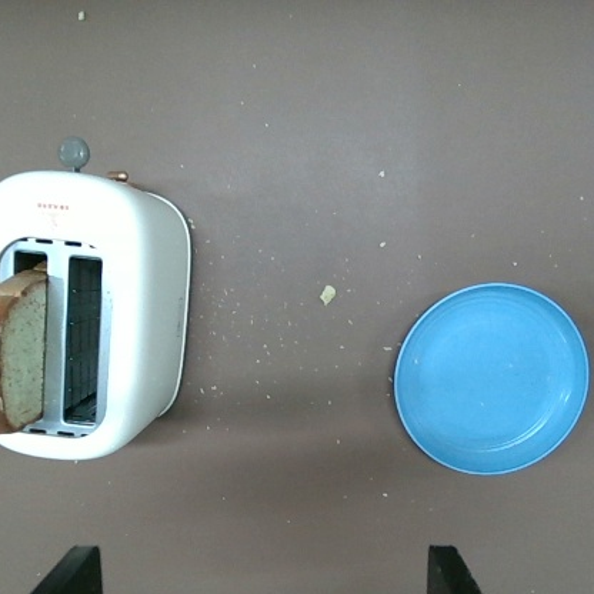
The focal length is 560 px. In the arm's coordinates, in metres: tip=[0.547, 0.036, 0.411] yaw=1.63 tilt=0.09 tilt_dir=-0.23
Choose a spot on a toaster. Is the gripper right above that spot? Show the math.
Toaster: pixel (112, 242)
Where the gripper would land: (301, 340)
Error right in the picture ~ -0.132 m
Error up in the picture ~ 0.101 m
Picture right, in the arm's axes = (cos(yaw), sin(yaw)) = (cos(1.63), sin(1.63)) = (-0.059, 0.998)
Picture up, in the arm's axes = (-sin(yaw), cos(yaw)) = (-0.998, -0.059)
Move = error right * picture right + error up * picture up = -0.132 * (-0.059, 0.998) + 0.101 * (-0.998, -0.059) = (-0.093, -0.138) m
Target = tip + move = (0.547, 0.036) + (-0.093, -0.138) = (0.454, -0.102) m
Distance to move = sqrt((-0.093)**2 + (-0.138)**2) = 0.166 m
Lined up (within 0.02 m)? 0.166 >= 0.02, so no
